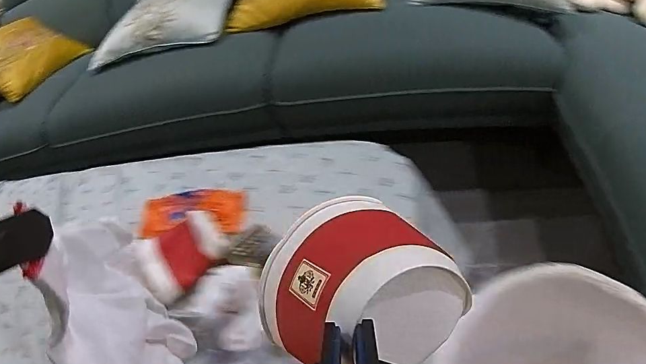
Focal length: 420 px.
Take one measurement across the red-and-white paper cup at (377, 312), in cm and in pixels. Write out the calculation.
Actual size ≈ 8.0 cm
Opposite edges: (284, 237), (430, 355)
Size in the image = sqrt((430 - 284)^2 + (355 - 237)^2) = 188 px
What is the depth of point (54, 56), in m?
1.133
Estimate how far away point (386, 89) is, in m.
0.891
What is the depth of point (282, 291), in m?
0.170
